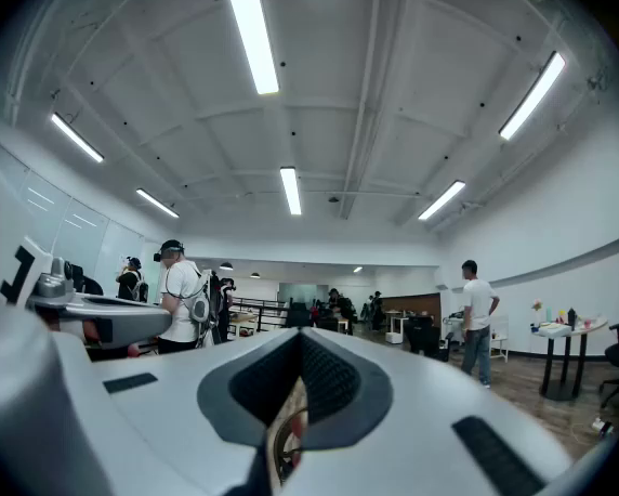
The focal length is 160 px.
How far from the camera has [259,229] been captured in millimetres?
4291

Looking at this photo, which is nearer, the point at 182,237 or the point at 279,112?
the point at 279,112

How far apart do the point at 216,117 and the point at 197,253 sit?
141.19 inches

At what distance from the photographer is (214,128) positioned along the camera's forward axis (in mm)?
2126

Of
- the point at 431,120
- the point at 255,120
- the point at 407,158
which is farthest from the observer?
the point at 407,158

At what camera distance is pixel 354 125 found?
80.83 inches

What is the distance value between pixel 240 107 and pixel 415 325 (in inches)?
153.69

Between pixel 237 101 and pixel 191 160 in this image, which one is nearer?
pixel 237 101

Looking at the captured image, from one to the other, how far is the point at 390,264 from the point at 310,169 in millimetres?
3066

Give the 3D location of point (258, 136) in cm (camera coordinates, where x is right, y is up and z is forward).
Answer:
(-86.2, 188.4, 236.4)

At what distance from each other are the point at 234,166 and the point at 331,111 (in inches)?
88.02

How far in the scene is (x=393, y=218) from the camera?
4340 millimetres

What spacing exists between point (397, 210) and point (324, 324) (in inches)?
131.63

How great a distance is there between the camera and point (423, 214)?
2.84m

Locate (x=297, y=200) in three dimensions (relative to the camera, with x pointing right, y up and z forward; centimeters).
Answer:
(-20.7, 79.2, 266.4)

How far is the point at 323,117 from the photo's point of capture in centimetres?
199.1

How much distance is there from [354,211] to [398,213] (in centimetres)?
124.8

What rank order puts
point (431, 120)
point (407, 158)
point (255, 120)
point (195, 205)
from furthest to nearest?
point (195, 205)
point (407, 158)
point (255, 120)
point (431, 120)

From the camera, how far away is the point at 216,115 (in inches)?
74.76

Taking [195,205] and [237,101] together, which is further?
[195,205]

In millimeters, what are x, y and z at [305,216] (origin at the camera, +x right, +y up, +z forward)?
(-101, 875, 4397)

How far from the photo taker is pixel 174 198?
3709mm

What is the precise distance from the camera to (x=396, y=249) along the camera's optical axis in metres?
4.15
